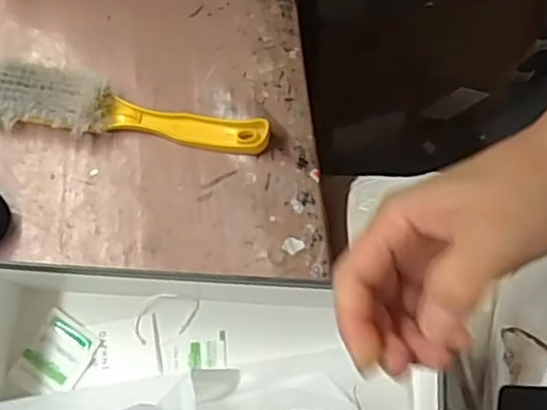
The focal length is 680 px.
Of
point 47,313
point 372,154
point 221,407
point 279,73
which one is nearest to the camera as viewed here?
point 221,407

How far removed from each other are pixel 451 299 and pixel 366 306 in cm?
4.3

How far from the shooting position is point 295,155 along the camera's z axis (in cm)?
53.7

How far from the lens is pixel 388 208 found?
0.311 m

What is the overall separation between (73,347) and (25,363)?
0.110 feet

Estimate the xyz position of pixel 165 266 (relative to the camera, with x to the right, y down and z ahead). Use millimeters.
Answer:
(-81, 46, 514)

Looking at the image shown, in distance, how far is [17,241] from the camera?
0.525 meters

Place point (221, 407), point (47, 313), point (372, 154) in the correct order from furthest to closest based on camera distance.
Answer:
point (372, 154) → point (47, 313) → point (221, 407)

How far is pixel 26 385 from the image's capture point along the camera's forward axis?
1.590ft

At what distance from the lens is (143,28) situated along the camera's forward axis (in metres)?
0.578

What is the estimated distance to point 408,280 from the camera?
333 mm

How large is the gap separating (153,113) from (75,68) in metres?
0.091

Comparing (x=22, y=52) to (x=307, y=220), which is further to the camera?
(x=22, y=52)

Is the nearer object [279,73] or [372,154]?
[279,73]

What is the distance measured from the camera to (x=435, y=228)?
299 mm

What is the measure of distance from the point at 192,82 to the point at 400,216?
30.6 cm

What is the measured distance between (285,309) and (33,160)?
0.234 meters

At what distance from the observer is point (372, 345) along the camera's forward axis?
302 mm

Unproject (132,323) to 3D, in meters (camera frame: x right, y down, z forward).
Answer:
(-0.101, 0.085, 0.498)

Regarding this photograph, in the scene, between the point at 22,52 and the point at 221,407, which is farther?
the point at 22,52

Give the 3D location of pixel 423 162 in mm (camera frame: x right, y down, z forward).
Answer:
(285, -81, 1288)

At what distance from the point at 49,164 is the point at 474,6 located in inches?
25.17

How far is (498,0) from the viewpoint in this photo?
0.916 metres
